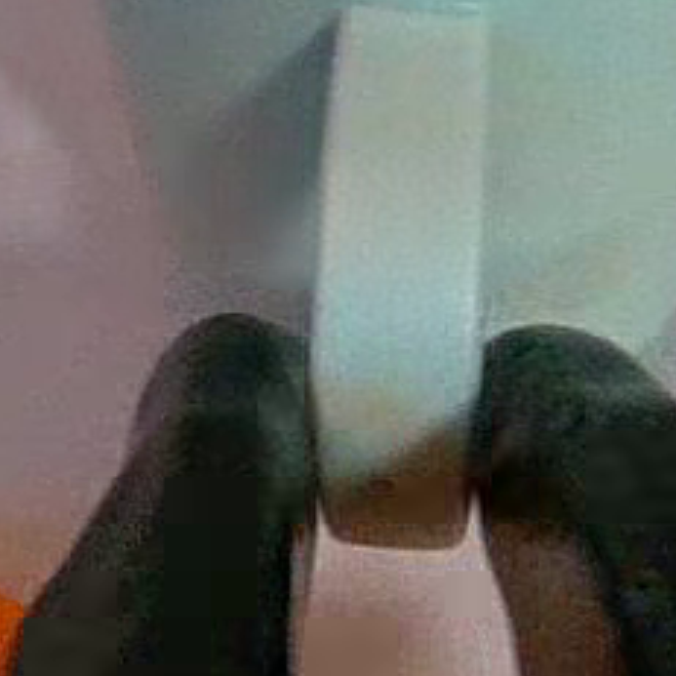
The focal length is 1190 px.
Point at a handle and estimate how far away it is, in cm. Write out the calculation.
Position in the image: (405, 130)
Opposite edges: (388, 546), (407, 13)
Size in pixels = √((407 - 388)² + (546 - 13)²) = 533 px
True size ≈ 4.3 cm
Distance from the camera = focal length × true size / size in pixels = 1190 × 4.3 / 533 = 9.6 cm
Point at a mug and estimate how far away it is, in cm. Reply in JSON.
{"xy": [393, 27], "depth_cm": 9.8}
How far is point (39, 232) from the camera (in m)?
0.172
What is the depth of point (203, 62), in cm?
11.4
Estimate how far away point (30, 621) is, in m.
0.067
